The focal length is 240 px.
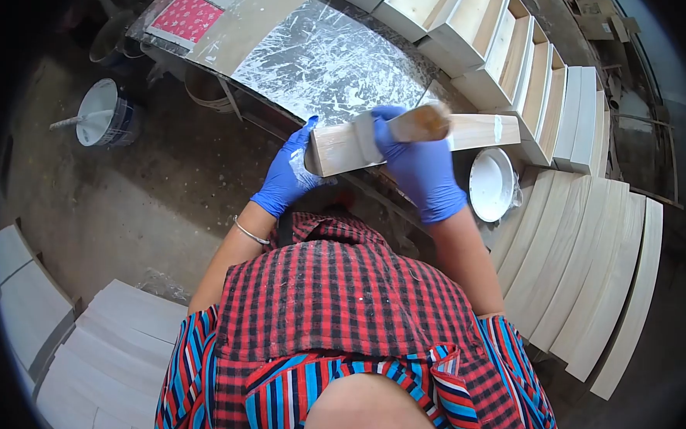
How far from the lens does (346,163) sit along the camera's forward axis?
364 mm

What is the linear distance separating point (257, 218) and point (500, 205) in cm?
71.1

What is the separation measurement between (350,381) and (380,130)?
9.29 inches

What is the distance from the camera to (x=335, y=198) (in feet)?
3.77

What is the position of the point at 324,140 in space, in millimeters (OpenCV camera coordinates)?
(-30, -113, 350)

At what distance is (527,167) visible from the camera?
74.4cm

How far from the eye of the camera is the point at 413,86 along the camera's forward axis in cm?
53.9

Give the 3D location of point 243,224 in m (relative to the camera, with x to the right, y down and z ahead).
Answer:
(-0.146, 0.013, 0.330)

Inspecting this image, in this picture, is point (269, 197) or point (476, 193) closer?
point (269, 197)

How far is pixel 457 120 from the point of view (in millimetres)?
426

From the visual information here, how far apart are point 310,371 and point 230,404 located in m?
0.07

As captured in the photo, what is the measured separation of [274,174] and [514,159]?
2.925 ft

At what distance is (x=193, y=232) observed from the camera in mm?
1061

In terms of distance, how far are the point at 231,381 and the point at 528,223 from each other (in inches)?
34.24

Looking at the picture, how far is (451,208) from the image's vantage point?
24.0 cm

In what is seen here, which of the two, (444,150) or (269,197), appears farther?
(269,197)

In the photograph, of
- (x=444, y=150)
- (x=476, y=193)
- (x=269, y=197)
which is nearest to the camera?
(x=444, y=150)

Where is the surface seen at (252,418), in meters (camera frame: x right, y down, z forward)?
(-0.059, 0.122, 0.097)

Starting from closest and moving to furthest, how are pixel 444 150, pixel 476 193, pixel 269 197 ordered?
pixel 444 150
pixel 269 197
pixel 476 193

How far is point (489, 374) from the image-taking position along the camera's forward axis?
0.433 ft

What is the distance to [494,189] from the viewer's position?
2.128 feet

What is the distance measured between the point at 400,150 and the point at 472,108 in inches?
23.43
